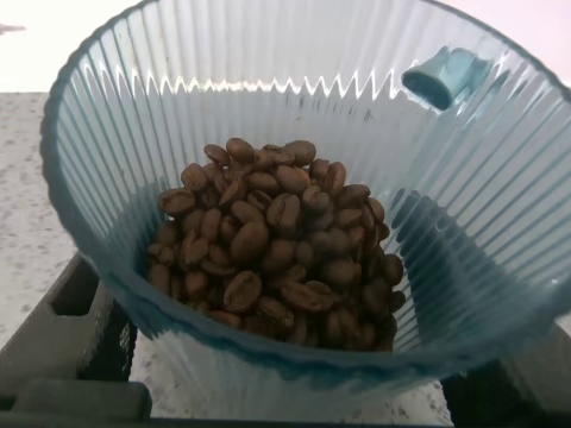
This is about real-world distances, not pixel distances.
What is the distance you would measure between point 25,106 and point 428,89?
0.23 metres

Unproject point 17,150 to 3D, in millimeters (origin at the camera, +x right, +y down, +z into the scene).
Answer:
(-153, -37, 205)

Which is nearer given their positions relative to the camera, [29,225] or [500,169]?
[500,169]

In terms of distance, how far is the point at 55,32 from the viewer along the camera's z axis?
20.7 cm

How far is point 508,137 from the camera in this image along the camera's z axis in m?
0.11

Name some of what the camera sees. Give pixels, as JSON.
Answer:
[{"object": "cup", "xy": [462, 226]}]

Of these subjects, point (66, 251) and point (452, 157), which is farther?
point (66, 251)

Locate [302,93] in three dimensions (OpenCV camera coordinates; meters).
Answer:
(0.006, -0.042, 0.137)

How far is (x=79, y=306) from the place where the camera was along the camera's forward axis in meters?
0.08

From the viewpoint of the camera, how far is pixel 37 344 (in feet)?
0.22

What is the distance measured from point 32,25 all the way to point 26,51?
0.69 inches

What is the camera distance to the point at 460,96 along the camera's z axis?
119mm

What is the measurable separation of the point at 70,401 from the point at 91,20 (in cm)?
21.5

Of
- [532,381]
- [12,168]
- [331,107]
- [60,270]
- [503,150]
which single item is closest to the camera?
[532,381]

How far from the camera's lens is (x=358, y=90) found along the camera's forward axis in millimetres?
135

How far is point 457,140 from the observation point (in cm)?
12.1

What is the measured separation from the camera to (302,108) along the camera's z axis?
140 millimetres

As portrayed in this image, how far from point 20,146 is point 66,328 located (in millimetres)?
186
